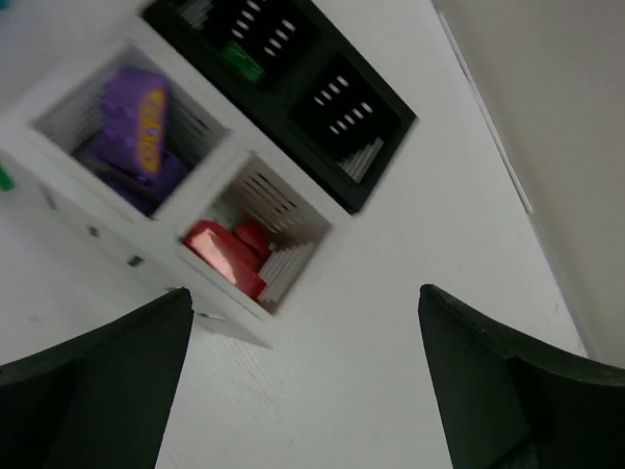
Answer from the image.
Measured from the camera, pixel x=46, y=108 is 212 mm away.
From the lens, pixel x=92, y=83 is about 232 mm away.
The z-distance from the camera to pixel x=133, y=257 is 255 mm.
Out of pixel x=472, y=266 and pixel x=553, y=278, closest to the camera is pixel x=472, y=266.
